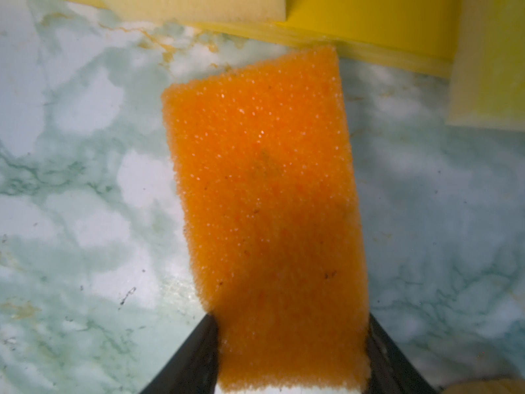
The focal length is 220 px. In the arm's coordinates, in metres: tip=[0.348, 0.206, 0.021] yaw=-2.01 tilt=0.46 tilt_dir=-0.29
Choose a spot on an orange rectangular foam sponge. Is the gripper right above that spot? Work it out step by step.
Orange rectangular foam sponge: pixel (256, 123)
Spot straight below the gripper: (280, 318)
Offset right in the image ~ -0.008 m
Offset up in the image ~ 0.074 m
Image right, in the arm's axes = (cos(yaw), sin(yaw)) = (cos(-2.01), sin(-2.01)) = (-0.425, -0.905)
Image up, in the arm's axes = (-sin(yaw), cos(yaw)) = (0.905, -0.425)
Move = offset right * image right + offset up * image up = -0.008 * (-0.425, -0.905) + 0.074 * (0.905, -0.425) = (0.070, -0.024) m
Goal = tip + move = (0.348, 0.206) + (0.070, -0.024) = (0.418, 0.182) m
Length of the move = sqrt(0.070**2 + (-0.024)**2) = 0.074 m
Lined up (within 0.02 m)? 0.074 >= 0.02, so no
